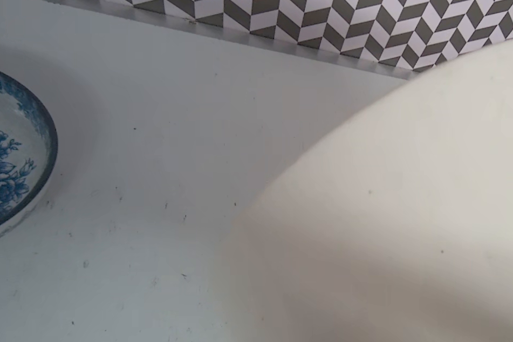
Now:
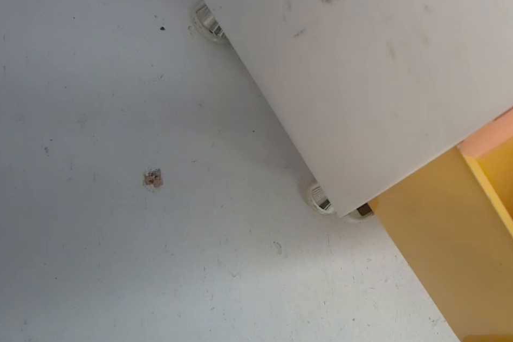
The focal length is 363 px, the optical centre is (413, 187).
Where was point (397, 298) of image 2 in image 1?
out of view
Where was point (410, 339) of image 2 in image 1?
out of view
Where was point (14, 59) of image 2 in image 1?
out of view
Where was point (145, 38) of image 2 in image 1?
out of view
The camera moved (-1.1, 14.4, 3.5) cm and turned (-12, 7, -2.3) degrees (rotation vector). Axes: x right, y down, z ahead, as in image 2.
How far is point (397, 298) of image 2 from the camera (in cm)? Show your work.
In image 1: out of view, so can't triangulate
Depth ~ 28.2 cm
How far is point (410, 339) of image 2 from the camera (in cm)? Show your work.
In image 1: out of view, so can't triangulate
Depth ~ 28.1 cm
